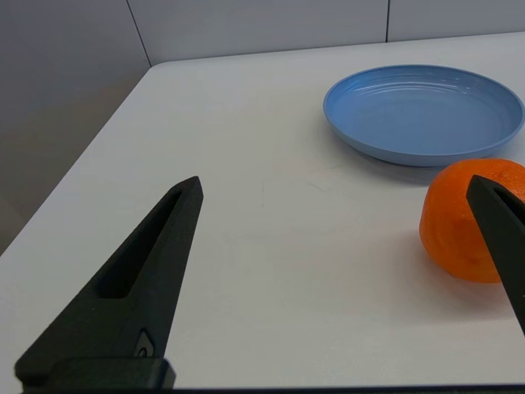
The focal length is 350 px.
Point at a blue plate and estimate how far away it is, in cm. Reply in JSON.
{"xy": [423, 115], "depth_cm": 39.1}
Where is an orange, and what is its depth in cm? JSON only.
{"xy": [450, 231], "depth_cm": 21.3}
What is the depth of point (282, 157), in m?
0.360
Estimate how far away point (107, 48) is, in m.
0.580
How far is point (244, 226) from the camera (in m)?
0.290
